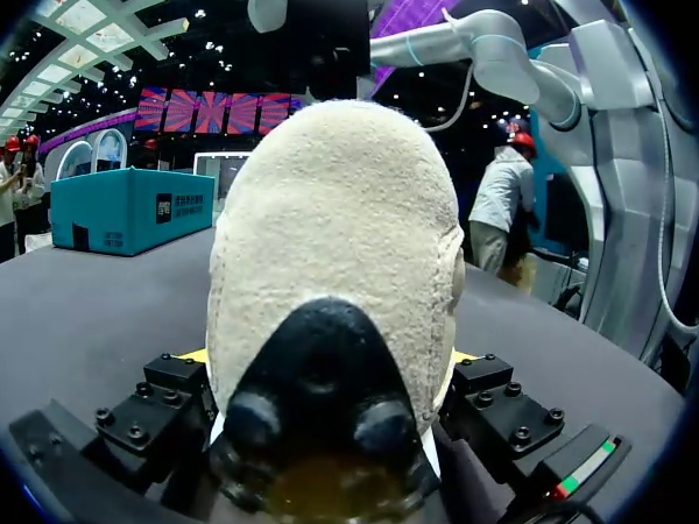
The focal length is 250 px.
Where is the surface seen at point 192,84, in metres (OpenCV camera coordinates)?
(-3.273, -3.768, 3.389)

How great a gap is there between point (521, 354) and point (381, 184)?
0.637ft

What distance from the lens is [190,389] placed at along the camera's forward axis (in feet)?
0.183

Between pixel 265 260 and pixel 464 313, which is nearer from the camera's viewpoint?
pixel 265 260

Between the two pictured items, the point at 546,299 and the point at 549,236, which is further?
the point at 549,236

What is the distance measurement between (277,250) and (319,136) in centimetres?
3.0

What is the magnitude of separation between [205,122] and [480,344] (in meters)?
5.728

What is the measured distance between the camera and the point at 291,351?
47 millimetres

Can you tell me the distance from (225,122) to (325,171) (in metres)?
5.621

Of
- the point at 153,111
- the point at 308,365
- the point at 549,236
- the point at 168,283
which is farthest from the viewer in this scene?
the point at 153,111

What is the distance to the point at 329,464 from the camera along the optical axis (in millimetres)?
40

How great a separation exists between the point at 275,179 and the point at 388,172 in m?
0.028

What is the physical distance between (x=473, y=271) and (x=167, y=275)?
1.584ft

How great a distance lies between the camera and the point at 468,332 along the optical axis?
0.644ft

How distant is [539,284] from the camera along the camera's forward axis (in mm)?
912

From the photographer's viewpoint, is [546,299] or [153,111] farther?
[153,111]

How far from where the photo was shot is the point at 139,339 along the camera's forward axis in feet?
0.394

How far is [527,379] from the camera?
0.126 meters

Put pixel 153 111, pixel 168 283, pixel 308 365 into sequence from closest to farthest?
1. pixel 308 365
2. pixel 168 283
3. pixel 153 111

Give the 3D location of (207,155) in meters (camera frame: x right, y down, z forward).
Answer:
(-2.888, -2.189, 4.116)

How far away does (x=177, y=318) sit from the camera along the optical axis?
6.34 inches

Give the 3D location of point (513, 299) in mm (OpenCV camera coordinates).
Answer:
(226, 53, 283)

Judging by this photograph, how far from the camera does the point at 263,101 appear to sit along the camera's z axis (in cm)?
428.1
